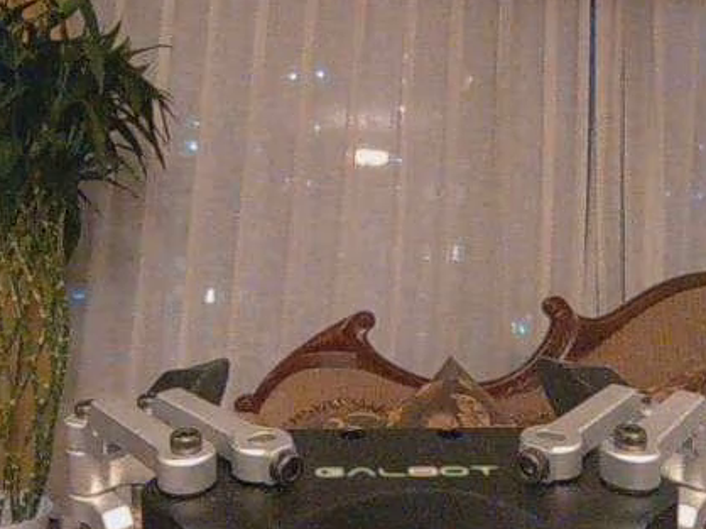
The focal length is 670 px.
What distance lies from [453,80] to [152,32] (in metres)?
1.203

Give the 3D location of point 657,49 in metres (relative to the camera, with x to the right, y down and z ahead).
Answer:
(1.244, -0.876, 2.660)

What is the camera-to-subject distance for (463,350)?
8.415 ft

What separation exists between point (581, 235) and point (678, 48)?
0.885m

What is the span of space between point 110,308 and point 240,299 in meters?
0.497

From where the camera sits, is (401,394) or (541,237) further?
(541,237)

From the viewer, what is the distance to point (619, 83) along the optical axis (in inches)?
104.59

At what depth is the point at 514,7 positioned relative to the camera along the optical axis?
262.0 cm

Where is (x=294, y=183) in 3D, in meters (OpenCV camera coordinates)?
(-0.227, -0.318, 2.586)

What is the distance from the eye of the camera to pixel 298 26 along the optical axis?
259.7 cm

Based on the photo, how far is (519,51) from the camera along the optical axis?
261.5 centimetres

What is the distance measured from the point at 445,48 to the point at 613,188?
0.877 metres

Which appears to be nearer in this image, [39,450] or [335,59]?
[39,450]

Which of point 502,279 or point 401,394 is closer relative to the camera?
point 401,394

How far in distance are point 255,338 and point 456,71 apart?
1.308 m

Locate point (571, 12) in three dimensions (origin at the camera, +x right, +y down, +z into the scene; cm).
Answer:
(88.5, -101.9, 263.0)

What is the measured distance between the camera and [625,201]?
8.689 feet

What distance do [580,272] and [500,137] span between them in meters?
0.611

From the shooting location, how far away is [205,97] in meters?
2.584

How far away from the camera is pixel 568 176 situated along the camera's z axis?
261.4cm

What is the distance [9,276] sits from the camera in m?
1.777
